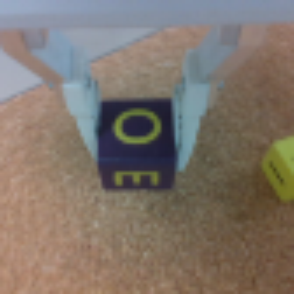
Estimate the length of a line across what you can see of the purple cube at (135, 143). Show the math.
Actual size ≈ 3.3 cm
Opposite edges: (99, 143), (173, 143)
Size in the image = 173 - 99 = 74 px
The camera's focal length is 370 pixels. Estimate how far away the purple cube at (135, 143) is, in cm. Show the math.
Distance from the camera = focal length · actual size / size in the image = 370 · 3.3 / 74 = 16.5 cm
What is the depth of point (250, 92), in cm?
32.3
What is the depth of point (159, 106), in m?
0.174
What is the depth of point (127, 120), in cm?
17.1
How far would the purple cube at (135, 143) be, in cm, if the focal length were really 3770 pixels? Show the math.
Distance from the camera = focal length · actual size / size in the image = 3770 · 3.3 / 74 = 168.1 cm
